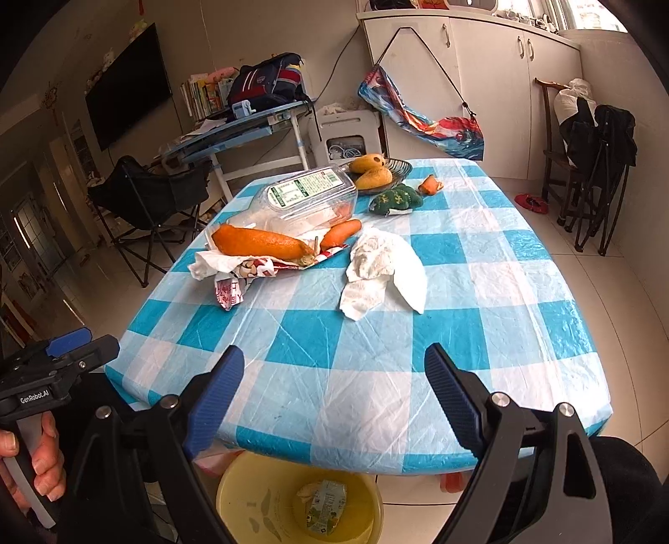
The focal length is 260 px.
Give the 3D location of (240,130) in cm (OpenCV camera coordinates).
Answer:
(-44.5, -71.1, 100.9)

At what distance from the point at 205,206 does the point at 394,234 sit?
153.4cm

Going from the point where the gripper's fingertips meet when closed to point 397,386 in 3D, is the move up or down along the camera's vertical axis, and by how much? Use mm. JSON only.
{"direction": "down", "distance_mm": 31}

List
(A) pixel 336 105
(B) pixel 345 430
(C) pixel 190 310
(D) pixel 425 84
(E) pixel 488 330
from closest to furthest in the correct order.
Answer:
(B) pixel 345 430
(E) pixel 488 330
(C) pixel 190 310
(D) pixel 425 84
(A) pixel 336 105

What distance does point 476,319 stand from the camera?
0.566 ft

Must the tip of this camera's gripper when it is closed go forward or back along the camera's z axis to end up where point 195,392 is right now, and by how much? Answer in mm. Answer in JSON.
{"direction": "back", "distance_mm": 55}

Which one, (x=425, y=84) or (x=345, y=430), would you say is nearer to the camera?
(x=345, y=430)

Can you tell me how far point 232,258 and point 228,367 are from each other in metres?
0.121

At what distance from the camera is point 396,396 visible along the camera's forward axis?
14.6 cm

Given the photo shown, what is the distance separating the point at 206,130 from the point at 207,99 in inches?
14.69

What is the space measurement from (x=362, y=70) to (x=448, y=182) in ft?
3.876

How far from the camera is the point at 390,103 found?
36.93 inches

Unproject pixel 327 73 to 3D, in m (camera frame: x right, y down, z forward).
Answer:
(-0.040, -1.144, 1.081)

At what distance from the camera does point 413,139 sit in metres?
1.059

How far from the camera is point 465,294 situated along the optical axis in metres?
0.193

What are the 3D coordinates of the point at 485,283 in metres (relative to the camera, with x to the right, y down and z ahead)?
(0.132, 0.002, 0.196)

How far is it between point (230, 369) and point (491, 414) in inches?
3.90

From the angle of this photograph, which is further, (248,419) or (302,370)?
(302,370)

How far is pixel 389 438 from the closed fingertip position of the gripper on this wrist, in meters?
0.062

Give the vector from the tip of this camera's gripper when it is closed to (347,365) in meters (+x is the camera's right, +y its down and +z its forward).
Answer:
(0.008, 0.022, 0.043)

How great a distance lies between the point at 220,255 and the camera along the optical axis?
201 mm

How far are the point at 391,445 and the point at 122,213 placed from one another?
4.395 feet

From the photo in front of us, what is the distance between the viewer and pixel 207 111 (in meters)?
1.164

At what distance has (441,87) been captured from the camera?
33.49 inches

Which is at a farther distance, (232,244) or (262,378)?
(232,244)

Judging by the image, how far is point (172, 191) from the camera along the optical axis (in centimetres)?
89.2

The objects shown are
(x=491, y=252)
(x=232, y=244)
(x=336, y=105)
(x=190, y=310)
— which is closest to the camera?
(x=232, y=244)
